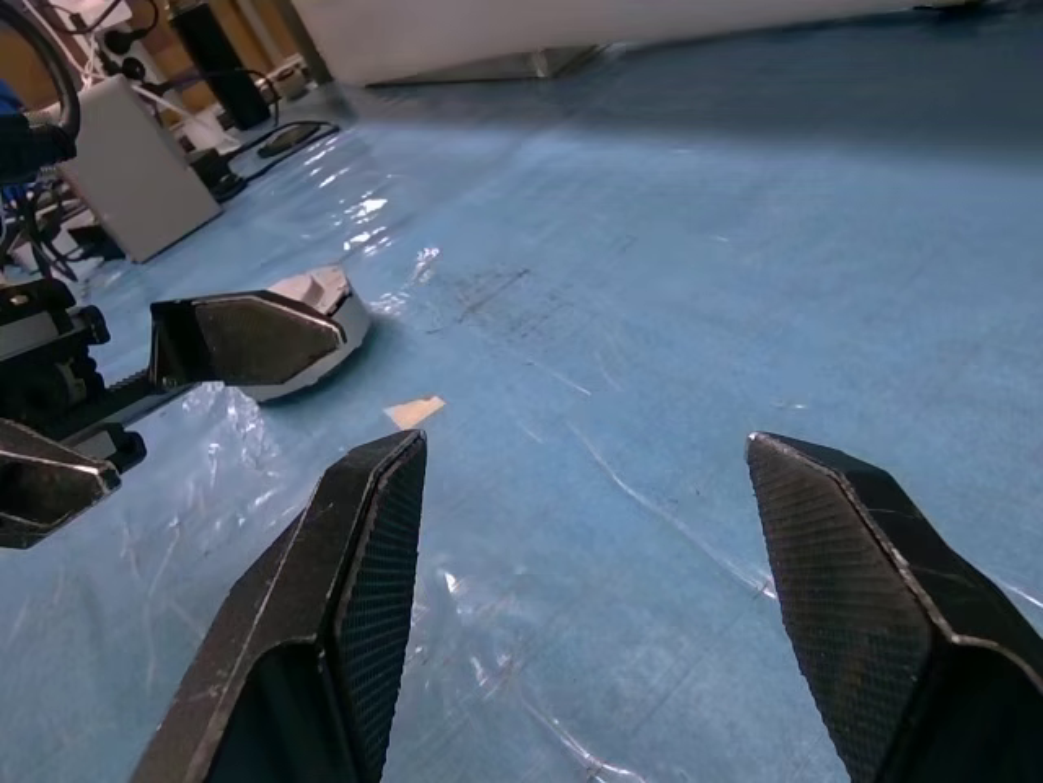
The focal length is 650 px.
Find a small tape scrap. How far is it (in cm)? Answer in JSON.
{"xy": [411, 413], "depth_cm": 31.9}
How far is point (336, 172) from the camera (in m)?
0.763
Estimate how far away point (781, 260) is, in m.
0.304
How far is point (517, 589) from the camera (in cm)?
21.5
